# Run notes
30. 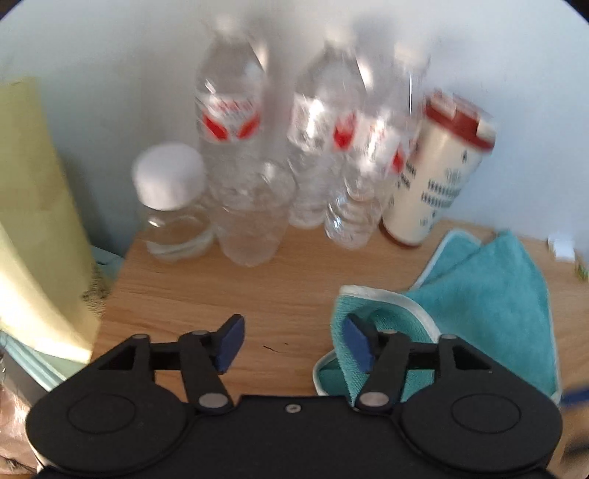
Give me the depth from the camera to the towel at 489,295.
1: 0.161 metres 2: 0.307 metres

2

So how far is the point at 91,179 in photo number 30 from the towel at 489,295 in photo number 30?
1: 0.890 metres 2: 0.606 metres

2

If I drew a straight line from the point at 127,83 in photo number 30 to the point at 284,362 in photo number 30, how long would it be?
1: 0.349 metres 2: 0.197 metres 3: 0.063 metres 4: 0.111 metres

1

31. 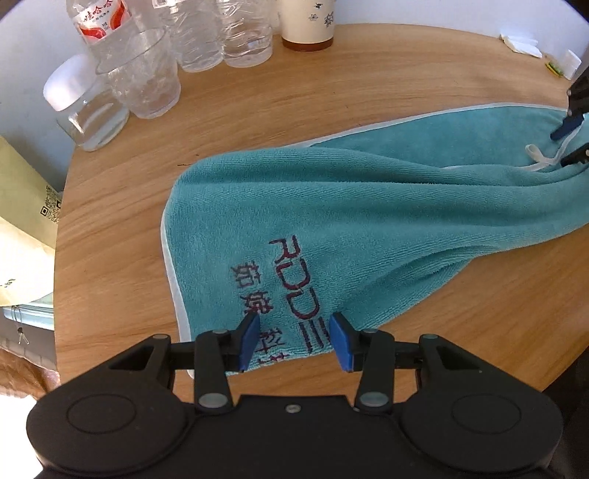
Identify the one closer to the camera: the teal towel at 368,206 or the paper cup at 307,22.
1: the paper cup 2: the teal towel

2

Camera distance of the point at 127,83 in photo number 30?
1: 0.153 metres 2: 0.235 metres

2

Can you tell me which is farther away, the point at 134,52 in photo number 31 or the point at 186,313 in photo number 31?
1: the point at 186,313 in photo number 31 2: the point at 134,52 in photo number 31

2

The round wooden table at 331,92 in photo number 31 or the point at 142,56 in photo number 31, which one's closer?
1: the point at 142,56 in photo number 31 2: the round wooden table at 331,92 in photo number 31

1

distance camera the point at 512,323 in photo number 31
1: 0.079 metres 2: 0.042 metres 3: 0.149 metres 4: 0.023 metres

3

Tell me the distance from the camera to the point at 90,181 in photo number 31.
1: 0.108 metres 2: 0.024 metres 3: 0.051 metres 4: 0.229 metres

4

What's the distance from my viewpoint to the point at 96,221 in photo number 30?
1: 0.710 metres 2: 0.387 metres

2

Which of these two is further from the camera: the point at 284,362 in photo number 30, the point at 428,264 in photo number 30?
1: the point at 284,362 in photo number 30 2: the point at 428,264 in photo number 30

2

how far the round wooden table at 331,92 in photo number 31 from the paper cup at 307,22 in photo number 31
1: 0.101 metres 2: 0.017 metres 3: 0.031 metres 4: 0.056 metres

1

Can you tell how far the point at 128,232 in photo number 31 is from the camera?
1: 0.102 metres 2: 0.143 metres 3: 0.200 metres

3

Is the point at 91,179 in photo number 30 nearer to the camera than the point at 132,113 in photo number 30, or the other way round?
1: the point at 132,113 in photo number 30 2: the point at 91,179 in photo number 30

1

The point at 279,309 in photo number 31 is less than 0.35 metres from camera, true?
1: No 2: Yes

2

